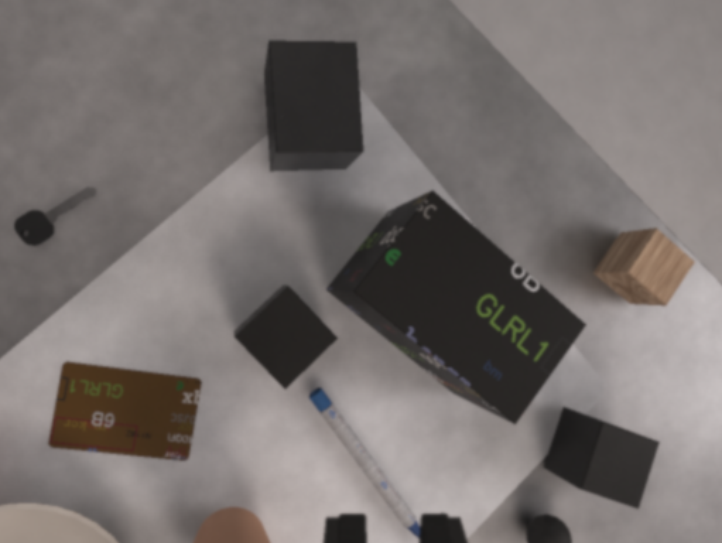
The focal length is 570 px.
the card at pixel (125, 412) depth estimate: 360 millimeters
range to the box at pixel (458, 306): 312 millimeters
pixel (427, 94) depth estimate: 410 millimeters
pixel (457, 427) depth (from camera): 409 millimeters
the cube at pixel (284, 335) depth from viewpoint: 340 millimeters
